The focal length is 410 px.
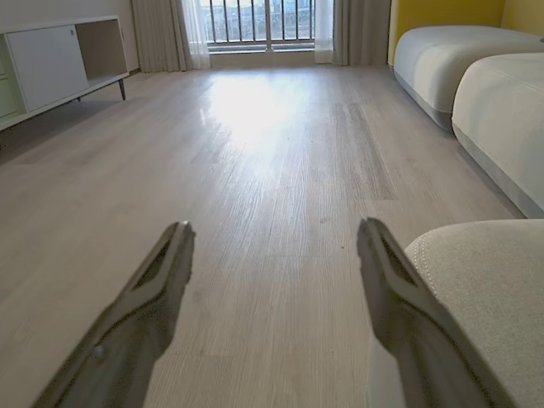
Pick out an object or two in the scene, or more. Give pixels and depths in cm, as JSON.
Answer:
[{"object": "floor", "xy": [256, 109], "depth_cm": 216.7}]

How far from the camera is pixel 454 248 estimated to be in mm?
370

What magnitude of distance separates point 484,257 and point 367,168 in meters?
1.07

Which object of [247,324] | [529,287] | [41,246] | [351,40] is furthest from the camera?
[351,40]

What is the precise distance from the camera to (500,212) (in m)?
1.09

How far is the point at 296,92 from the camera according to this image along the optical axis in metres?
2.49

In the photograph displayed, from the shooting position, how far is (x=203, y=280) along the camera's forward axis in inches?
35.94

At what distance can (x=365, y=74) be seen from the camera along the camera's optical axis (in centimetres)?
285.9

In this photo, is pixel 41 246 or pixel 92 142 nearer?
pixel 41 246

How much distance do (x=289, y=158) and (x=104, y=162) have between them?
2.362 feet

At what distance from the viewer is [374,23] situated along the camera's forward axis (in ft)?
10.79

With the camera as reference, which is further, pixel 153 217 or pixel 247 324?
pixel 153 217

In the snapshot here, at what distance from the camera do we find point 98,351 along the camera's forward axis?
7.3cm

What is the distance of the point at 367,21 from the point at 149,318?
3646mm

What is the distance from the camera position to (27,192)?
1.38 m

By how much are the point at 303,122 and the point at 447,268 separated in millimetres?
1633

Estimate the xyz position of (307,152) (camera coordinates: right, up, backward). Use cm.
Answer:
(13.7, 19.6, -156.9)

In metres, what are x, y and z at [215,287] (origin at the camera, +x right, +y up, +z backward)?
(-0.121, -0.177, -0.891)
